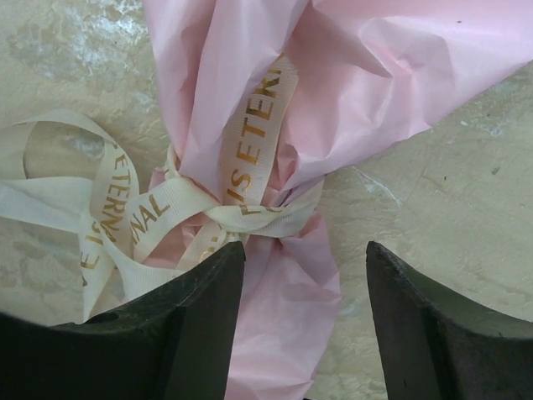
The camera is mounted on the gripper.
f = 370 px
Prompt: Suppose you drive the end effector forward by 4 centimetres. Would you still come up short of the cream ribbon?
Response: Yep

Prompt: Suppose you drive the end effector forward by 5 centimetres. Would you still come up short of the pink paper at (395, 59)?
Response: Nope

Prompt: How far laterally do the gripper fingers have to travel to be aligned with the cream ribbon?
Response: Left: 16.8 centimetres

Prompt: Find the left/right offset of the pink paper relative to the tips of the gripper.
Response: Right: 3.0 centimetres

